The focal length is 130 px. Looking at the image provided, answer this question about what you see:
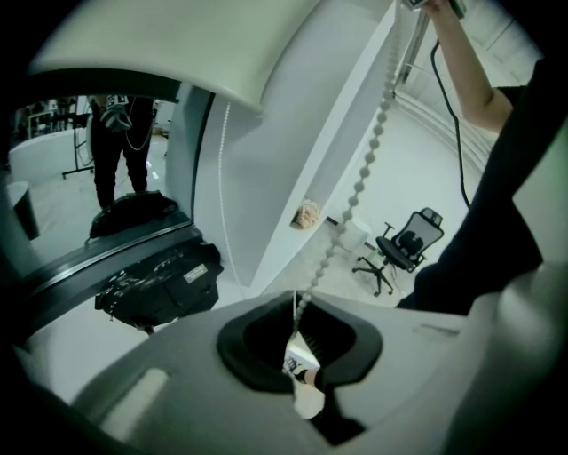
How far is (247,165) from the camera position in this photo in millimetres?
286

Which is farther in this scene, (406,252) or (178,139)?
(406,252)

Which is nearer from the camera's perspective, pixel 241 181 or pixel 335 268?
pixel 241 181

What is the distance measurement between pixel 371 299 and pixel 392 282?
805 mm

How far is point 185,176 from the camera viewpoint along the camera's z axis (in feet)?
1.38

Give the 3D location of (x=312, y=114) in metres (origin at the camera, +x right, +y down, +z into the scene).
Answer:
(0.041, -0.202, 0.195)

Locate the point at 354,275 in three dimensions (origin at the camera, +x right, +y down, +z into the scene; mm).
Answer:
(874, 667, 1642)

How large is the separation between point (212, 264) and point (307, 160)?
0.37m

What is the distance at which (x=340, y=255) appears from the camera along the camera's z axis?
1.88 metres

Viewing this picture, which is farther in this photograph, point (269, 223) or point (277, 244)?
point (277, 244)

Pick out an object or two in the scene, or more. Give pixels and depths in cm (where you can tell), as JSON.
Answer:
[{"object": "crumpled cloth", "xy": [309, 212], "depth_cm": 91.7}, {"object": "office chair", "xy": [405, 249], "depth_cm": 149.9}, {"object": "beads", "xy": [360, 186]}, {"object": "black bag", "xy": [159, 281]}]

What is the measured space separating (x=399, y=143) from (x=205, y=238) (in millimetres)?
2804

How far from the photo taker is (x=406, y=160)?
5.450ft

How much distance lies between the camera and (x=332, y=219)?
8.614ft

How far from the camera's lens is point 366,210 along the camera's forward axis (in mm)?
2264

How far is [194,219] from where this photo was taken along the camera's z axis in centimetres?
47.8

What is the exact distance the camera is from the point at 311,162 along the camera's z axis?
252mm

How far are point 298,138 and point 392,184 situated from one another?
2505mm
